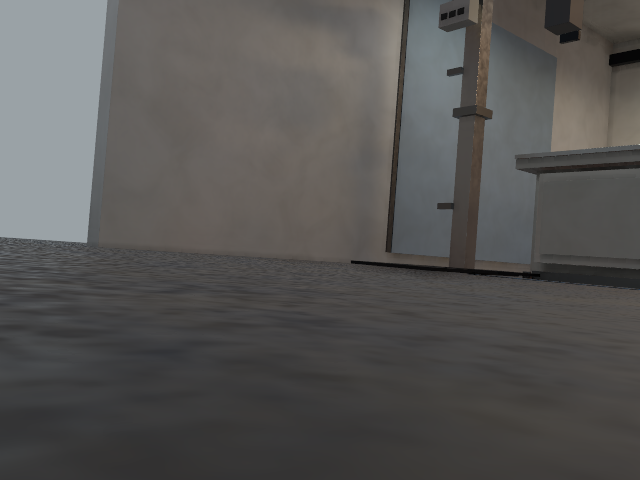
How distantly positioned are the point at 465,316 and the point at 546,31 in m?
7.20

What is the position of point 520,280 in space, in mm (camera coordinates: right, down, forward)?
(1166, 236, 3443)

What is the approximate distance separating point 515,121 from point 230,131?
12.269ft

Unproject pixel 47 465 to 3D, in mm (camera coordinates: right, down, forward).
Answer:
(-88, 72, 190)

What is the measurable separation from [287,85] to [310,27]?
54.2 centimetres

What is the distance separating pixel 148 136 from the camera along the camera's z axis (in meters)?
3.87

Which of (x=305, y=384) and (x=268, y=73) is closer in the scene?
(x=305, y=384)

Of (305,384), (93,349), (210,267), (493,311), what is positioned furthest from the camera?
(210,267)

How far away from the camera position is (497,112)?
21.026 ft

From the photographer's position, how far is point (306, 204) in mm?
4758

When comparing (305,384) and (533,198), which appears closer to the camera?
(305,384)

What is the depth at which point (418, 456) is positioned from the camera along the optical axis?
22.6 cm

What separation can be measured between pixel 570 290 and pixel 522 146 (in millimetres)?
4791

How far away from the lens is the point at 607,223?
374.1 cm

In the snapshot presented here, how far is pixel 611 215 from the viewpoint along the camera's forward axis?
3.73 meters

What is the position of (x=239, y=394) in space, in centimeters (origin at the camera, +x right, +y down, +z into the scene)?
(-4.1, 7.8, 30.0)

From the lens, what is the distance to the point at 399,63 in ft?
17.75

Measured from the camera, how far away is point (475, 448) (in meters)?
0.24

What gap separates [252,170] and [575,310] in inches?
136.68

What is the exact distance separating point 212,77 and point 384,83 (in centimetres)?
176.7

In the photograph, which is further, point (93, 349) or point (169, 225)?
point (169, 225)

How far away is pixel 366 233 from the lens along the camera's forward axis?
5.21m

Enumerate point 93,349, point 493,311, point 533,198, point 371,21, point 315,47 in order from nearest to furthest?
point 93,349 < point 493,311 < point 315,47 < point 371,21 < point 533,198
